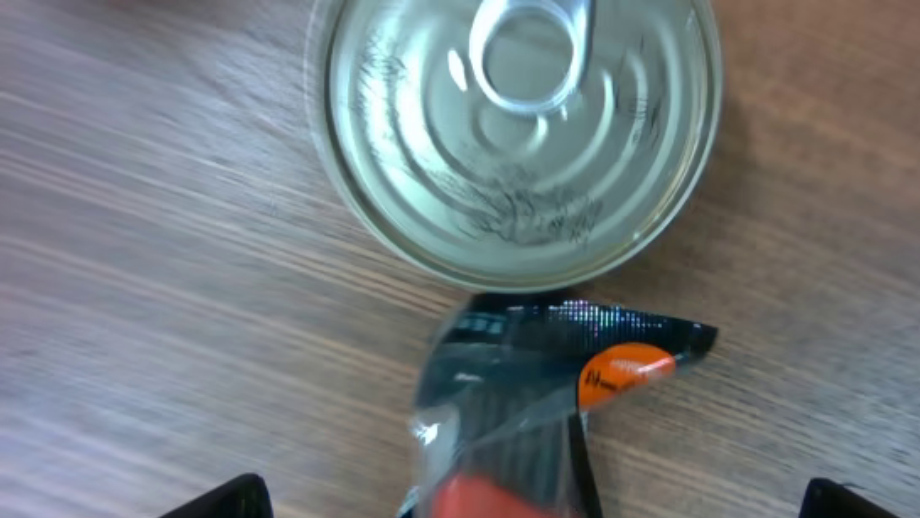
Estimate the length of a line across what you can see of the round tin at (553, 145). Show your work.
Physical span ≈ 7.7 cm
Opposite edges: (318, 145), (711, 145)
Span in pixels = 711 - 318 = 393 px
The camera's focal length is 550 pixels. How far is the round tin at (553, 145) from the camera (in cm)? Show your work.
Distance = focal length * physical span / span in pixels = 550 * 7.7 / 393 = 10.8 cm
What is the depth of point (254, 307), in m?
0.141
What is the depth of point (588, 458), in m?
0.143
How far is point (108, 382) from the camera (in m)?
0.143
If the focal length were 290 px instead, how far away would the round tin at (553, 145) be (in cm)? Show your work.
Distance = focal length * physical span / span in pixels = 290 * 7.7 / 393 = 5.7 cm
